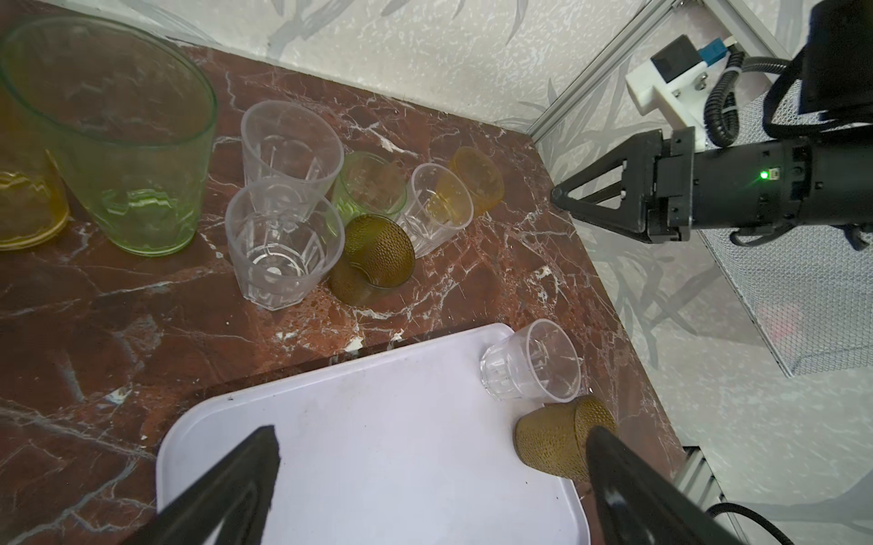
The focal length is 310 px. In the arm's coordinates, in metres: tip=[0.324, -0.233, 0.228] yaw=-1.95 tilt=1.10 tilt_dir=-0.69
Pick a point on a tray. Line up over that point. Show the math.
Tray: pixel (401, 466)
Where the gripper would land: (296, 466)
Offset right in the image: about 0.095 m
Offset up in the image: about -0.001 m
Image right, in the arm's axes = (cos(yaw), sin(yaw)) = (cos(-1.95), sin(-1.95)) = (-0.370, -0.929)
Image up, in the arm's axes = (-sin(yaw), cos(yaw)) = (0.929, -0.370)
Move = offset right * image right + offset up * image up = 0.095 * (-0.370, -0.929) + (-0.001) * (0.929, -0.370) = (-0.036, -0.088) m
Target = tip + move = (0.324, -0.233) + (-0.036, -0.088) = (0.288, -0.321) m
Length of the move = sqrt((-0.036)^2 + (-0.088)^2) = 0.095 m
Lined up to begin with (within 0.02 m)? 0.095 >= 0.02, so no
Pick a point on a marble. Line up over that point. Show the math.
Marble: pixel (132, 335)
Where the gripper would land: (296, 466)
Offset right in the image: about -0.135 m
Offset up in the image: about 0.079 m
Image right, in the arm's axes = (cos(yaw), sin(yaw)) = (cos(-1.95), sin(-1.95)) = (-0.370, -0.929)
Image up, in the arm's axes = (-sin(yaw), cos(yaw)) = (0.929, -0.370)
Move = offset right * image right + offset up * image up = -0.135 * (-0.370, -0.929) + 0.079 * (0.929, -0.370) = (0.123, 0.096) m
Target = tip + move = (0.324, -0.233) + (0.123, 0.096) = (0.447, -0.137) m
Length of the move = sqrt(0.123^2 + 0.096^2) = 0.156 m
Lined up to begin with (within 0.02 m)? 0.156 >= 0.02, so no
